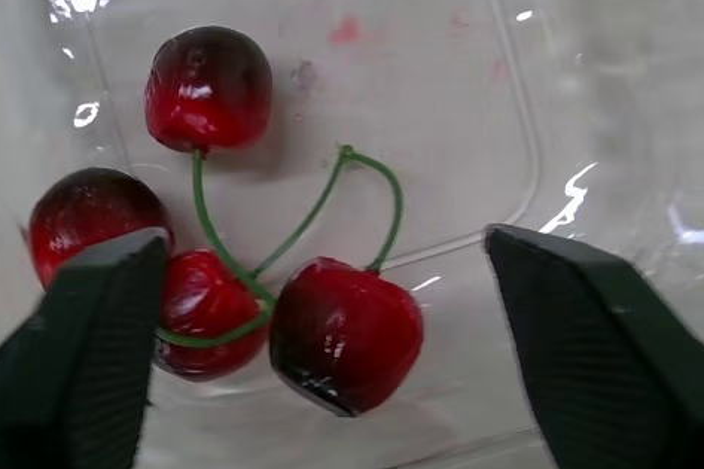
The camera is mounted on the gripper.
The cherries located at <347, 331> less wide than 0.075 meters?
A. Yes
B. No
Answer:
A.
